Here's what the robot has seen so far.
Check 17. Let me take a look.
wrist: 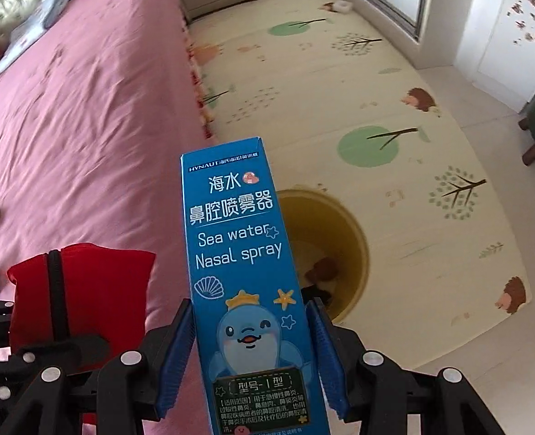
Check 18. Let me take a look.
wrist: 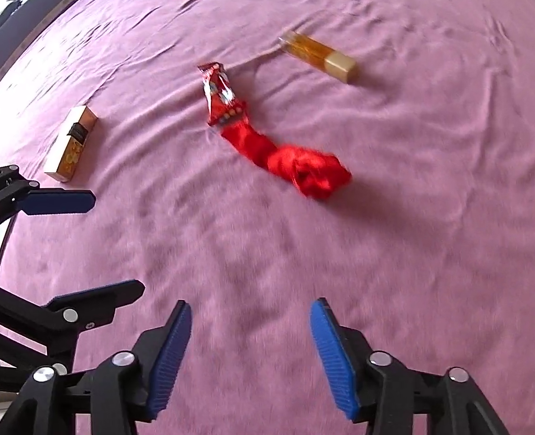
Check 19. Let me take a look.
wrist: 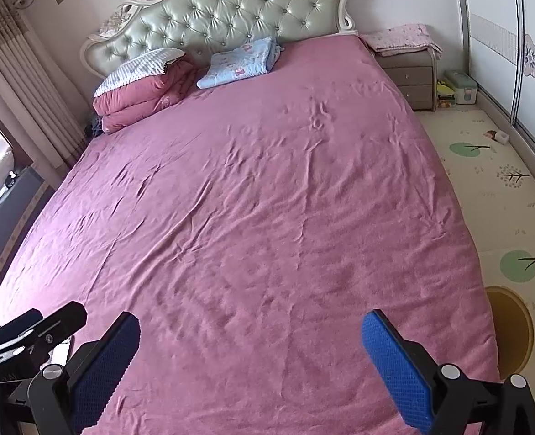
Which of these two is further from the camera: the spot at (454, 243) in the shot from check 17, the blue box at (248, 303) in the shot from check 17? The spot at (454, 243) in the shot from check 17.
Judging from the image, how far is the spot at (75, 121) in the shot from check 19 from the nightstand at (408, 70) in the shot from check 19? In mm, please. 2614 mm.
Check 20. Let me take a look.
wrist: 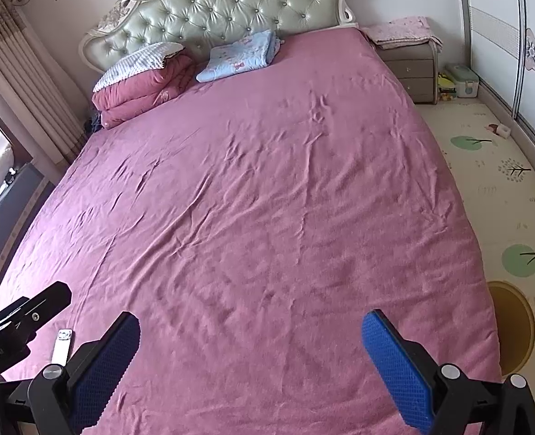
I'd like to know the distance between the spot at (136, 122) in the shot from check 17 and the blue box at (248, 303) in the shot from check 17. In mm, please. 376 mm.
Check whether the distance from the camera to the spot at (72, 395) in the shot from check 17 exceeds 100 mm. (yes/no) No.
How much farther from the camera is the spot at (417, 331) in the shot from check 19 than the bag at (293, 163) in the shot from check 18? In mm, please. 142 mm.
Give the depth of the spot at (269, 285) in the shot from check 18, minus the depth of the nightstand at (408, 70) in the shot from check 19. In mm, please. -1151 mm.
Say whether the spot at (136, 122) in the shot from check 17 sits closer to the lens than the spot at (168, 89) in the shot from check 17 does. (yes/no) Yes.
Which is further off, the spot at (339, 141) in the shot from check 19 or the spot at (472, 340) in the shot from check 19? The spot at (339, 141) in the shot from check 19.
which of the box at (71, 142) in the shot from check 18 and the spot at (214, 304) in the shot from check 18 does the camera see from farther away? The box at (71, 142) in the shot from check 18.
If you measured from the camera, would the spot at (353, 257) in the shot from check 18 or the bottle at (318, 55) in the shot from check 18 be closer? The spot at (353, 257) in the shot from check 18.
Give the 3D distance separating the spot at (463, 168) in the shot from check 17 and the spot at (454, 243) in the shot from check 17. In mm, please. 269 mm.
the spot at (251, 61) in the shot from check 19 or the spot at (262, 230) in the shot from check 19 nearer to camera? The spot at (262, 230) in the shot from check 19.
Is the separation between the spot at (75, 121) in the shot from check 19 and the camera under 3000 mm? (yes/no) Yes.
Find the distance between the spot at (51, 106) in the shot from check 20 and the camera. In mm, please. 1665 mm.
